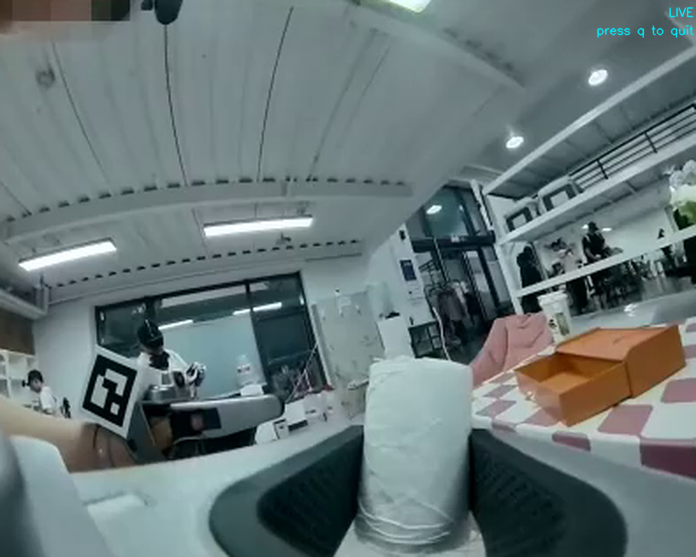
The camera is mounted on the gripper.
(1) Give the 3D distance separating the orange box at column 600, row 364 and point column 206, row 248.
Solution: about 446 centimetres
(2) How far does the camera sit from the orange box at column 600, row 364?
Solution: about 32 centimetres
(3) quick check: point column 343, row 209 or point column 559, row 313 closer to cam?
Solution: point column 559, row 313
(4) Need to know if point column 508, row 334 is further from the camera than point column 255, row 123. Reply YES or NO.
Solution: NO
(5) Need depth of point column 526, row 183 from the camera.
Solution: about 180 centimetres
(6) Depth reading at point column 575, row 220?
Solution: about 160 centimetres
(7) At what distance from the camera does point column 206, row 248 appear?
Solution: about 393 centimetres
